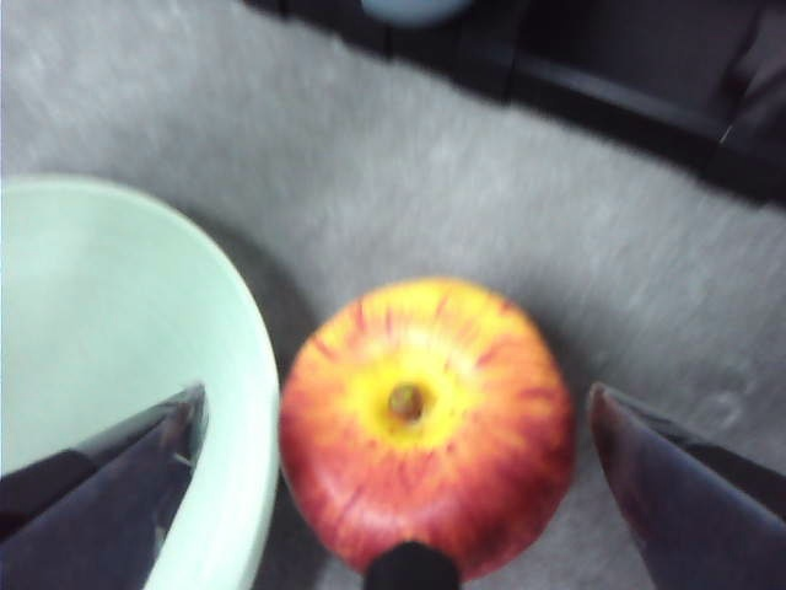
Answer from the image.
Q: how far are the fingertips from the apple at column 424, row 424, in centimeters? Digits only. 2.0
